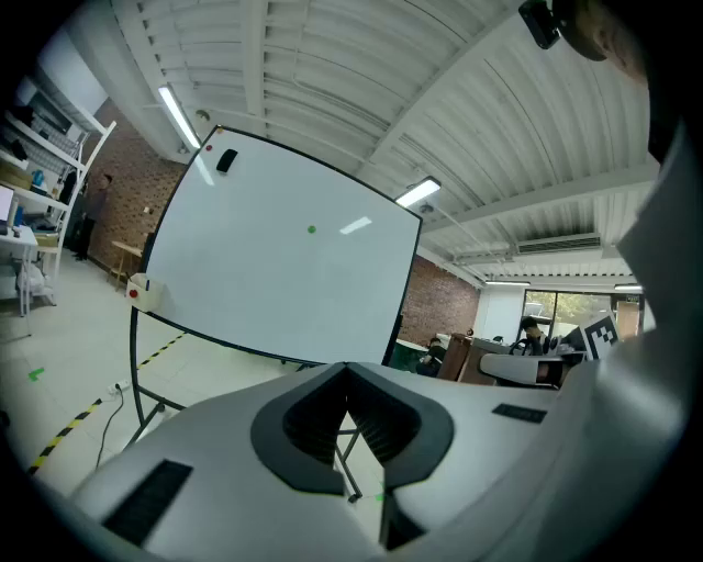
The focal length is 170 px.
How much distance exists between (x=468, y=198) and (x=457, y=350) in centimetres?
211.9

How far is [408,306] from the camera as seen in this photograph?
366.9 centimetres

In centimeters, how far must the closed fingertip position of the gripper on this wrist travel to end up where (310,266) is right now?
61.7

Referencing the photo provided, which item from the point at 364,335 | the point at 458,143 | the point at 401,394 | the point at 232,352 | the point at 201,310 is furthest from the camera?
the point at 232,352

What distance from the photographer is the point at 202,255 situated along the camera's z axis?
0.521 metres

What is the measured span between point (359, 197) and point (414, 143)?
1484 mm

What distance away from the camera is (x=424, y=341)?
3884mm

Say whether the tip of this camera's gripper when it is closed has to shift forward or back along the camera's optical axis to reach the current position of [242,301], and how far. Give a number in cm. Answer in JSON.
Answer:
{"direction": "forward", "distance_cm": 47.9}

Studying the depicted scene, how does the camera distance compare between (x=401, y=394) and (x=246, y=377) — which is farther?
(x=246, y=377)

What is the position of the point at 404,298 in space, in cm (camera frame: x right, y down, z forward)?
(30.3, 10.8, 89.1)

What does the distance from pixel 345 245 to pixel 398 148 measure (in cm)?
175.0

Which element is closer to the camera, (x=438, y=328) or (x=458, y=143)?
(x=458, y=143)

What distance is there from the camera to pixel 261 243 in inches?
24.10

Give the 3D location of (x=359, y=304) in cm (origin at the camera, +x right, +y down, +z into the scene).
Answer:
(4.6, 12.5, 78.5)

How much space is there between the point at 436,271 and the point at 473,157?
3.013 m

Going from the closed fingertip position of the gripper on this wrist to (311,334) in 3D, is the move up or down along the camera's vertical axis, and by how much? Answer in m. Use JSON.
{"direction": "down", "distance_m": 0.192}

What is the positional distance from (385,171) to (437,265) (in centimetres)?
285.6

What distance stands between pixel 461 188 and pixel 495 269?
3561 millimetres

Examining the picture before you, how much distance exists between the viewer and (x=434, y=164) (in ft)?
5.476

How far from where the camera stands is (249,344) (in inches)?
23.69

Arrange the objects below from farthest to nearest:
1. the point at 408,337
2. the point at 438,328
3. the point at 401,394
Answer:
the point at 438,328 → the point at 408,337 → the point at 401,394

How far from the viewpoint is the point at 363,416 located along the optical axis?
8.1 centimetres

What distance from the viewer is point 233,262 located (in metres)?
0.572

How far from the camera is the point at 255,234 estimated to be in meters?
0.600

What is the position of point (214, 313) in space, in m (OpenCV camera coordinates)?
(-0.538, 0.139, 0.546)

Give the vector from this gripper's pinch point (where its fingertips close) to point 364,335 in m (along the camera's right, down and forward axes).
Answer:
(0.062, 0.230, 0.691)

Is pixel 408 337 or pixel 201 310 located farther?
pixel 408 337
